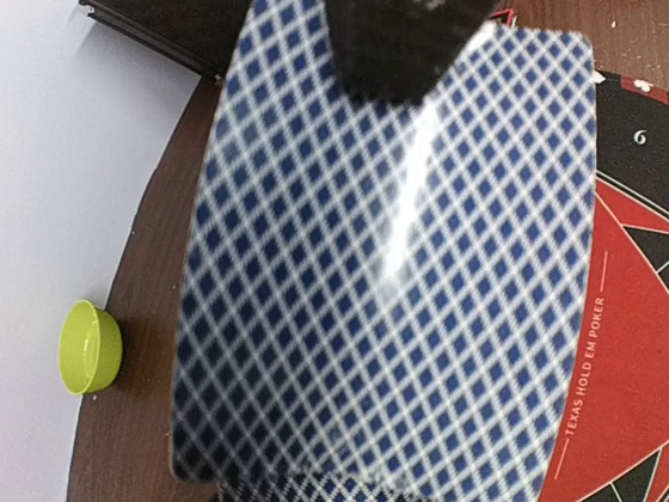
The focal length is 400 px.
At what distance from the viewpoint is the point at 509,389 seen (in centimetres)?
4.8

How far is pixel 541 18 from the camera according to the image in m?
0.307

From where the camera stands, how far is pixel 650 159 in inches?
9.02

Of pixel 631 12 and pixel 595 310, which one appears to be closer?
pixel 595 310

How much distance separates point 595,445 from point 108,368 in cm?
45.9

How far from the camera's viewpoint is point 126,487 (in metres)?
0.374

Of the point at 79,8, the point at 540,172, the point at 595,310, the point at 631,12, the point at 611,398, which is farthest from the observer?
the point at 79,8

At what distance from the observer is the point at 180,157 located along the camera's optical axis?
0.483m

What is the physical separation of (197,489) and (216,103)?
1.469 ft

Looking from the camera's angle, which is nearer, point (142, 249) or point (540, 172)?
point (540, 172)

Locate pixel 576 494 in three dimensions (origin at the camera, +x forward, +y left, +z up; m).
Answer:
(0.194, -0.154, -0.159)

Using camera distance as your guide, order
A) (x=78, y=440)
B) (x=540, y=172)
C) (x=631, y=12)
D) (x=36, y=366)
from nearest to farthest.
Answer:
1. (x=540, y=172)
2. (x=631, y=12)
3. (x=36, y=366)
4. (x=78, y=440)

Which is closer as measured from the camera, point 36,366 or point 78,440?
point 36,366

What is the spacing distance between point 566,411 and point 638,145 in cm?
20.3

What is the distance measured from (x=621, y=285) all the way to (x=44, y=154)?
573 mm

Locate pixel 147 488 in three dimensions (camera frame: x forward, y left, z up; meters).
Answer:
(0.358, 0.209, -0.258)

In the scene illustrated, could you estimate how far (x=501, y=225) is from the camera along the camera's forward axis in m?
0.051

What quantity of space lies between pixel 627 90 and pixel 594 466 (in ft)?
0.943

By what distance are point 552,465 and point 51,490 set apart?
640 millimetres

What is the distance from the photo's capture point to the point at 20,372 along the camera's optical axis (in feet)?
1.284

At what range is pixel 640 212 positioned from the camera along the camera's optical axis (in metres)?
0.225

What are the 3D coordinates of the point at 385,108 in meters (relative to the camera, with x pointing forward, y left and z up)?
(0.058, -0.008, 0.022)

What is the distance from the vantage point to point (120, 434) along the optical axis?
0.399 meters
